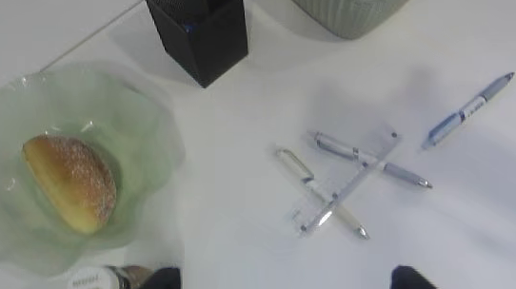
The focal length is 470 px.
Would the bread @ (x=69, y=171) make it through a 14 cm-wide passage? yes
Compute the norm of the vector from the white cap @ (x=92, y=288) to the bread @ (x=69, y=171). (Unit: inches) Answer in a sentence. As the crow flies, the white cap @ (x=92, y=288) to the bread @ (x=69, y=171) is 6.8 in.
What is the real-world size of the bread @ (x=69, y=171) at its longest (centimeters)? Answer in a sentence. The estimate for the length of the bread @ (x=69, y=171) is 10.4 cm.
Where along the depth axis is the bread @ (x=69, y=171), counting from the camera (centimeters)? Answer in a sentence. The distance between the lens and the bread @ (x=69, y=171) is 45.0 cm.
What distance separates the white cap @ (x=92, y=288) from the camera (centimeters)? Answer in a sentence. Looking through the camera, the white cap @ (x=92, y=288) is about 31.8 cm away.
